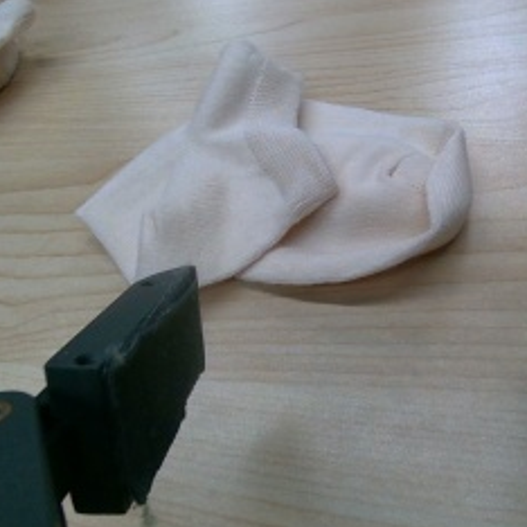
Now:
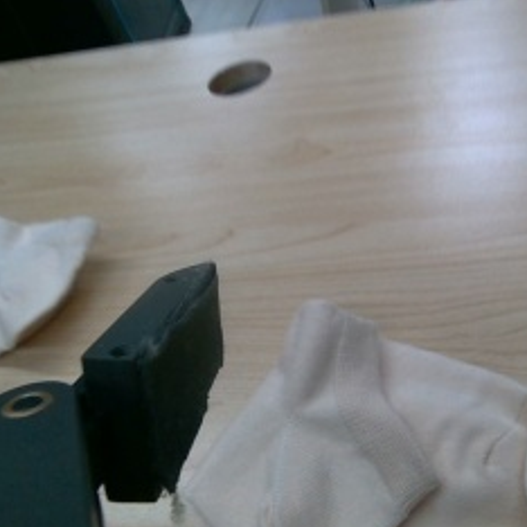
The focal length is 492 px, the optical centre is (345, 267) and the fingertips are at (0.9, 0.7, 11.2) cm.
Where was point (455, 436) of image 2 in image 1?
[363, 156]
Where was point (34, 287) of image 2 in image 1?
out of view
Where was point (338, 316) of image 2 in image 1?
[258, 55]
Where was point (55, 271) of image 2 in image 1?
out of view
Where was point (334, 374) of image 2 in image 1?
[247, 110]
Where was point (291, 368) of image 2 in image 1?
[203, 98]
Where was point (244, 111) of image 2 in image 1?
out of view
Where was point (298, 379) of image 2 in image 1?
[207, 107]
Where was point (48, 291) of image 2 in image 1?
out of view
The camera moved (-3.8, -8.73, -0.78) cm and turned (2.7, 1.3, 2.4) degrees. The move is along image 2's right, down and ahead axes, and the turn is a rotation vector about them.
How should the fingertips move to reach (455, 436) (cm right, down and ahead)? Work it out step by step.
In image 1: (363, 156)
Lens distortion: small
Corrected for the turn = (363, 156) rotated by (-2.7, -1.3, -2.4) degrees = (348, 180)
Disparity in y = 180 − 436 = -256 px
Pixels from centre = 180 − 267 = -87 px
Depth = (focal length × move down − pixels from centre × move ahead) ÷ disparity = (492 × (-8.73) − (-87) × (-0.78)) ÷ (-256) = (-4295.16 − 67.86) ÷ (-256) = -4363.02 ÷ (-256) = 17.0 cm
Right of the camera = (x − centre x) × depth ÷ focal length = (455 − 345) × 17.0 ÷ 492 = 3.8 cm
Down from the camera = (y − centre y) × depth ÷ focal length = (436 − 267) × 17.0 ÷ 492 = 5.8 cm
From the fingertips = (right, down, depth) − fingertips = (3.8, 5.8, 17.0) − (0.9, 0.7, 11.2) = (2.9, 5.1, 5.8) cm
Between the fingers? no
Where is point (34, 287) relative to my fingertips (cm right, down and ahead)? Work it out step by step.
In image 1: out of view, so can't triangulate
Depth by eye ≈ 22.2 cm
Right of the camera ≈ -14.2 cm
Down from the camera ≈ 0.9 cm
From the fingertips = (right, down, depth) − fingertips = (-14.2, 0.9, 22.2) − (0.9, 0.7, 11.2) = (-15.1, 0.2, 11.0) cm
Between the fingers? no
